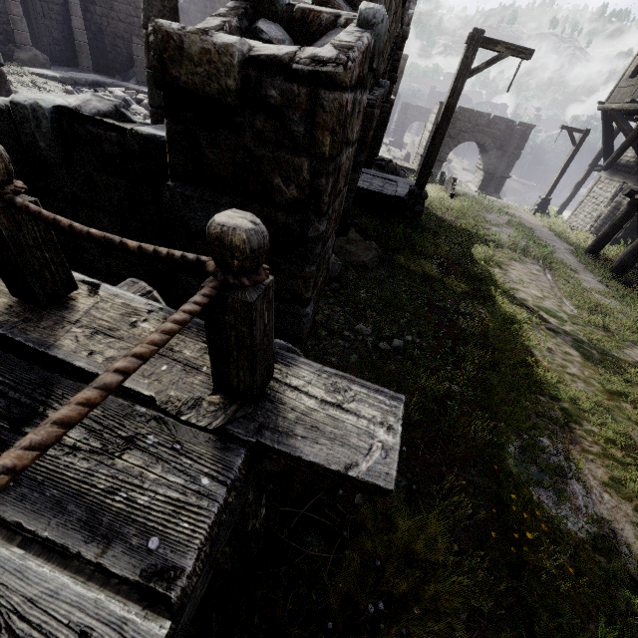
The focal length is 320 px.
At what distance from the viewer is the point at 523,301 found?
7016 millimetres

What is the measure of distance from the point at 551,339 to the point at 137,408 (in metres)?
6.85

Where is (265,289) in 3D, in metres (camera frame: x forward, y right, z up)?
(1.14, -0.19, 0.11)

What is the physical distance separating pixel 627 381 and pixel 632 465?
2195 millimetres

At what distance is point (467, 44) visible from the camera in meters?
7.49

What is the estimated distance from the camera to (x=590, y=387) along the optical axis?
498 centimetres

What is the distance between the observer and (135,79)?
17.9m

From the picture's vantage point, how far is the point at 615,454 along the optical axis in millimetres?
3936

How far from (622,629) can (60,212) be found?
644cm

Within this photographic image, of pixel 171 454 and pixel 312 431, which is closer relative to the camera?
pixel 171 454

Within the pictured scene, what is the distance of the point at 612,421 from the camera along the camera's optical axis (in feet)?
14.3

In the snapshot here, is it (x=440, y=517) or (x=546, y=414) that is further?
(x=546, y=414)

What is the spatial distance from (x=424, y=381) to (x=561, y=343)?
11.1 feet

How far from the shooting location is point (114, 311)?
63.2 inches

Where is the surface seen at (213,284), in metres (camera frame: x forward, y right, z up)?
(1.01, -0.33, 0.11)

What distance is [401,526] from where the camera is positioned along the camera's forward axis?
2.66 metres

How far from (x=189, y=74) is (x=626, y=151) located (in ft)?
78.5

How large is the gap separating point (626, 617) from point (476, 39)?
33.2 feet

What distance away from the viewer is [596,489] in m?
3.44

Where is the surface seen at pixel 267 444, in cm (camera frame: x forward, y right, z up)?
(129, -21, -51)

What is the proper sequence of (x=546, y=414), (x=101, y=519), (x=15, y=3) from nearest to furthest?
(x=101, y=519), (x=546, y=414), (x=15, y=3)

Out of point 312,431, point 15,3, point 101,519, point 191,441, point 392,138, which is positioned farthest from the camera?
point 392,138

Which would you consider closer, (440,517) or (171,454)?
(171,454)
